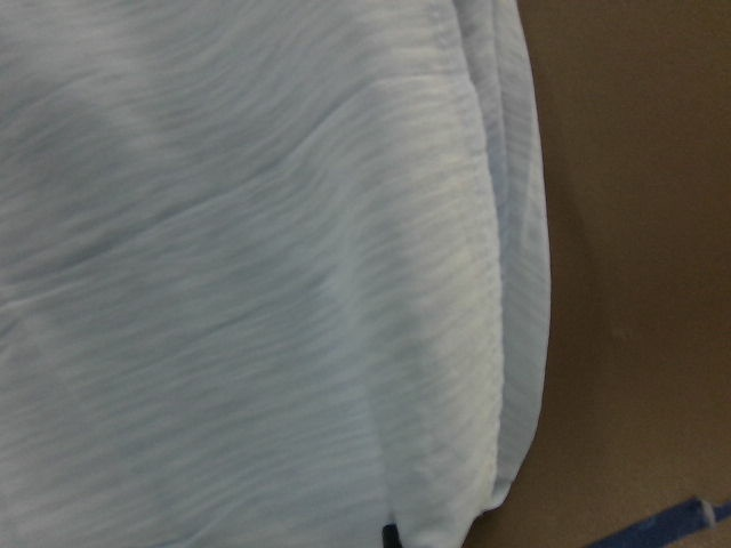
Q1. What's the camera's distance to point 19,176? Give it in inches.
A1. 5.9

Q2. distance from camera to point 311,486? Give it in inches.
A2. 5.9

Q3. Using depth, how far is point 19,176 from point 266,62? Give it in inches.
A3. 3.0

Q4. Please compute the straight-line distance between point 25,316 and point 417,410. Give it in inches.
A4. 4.5

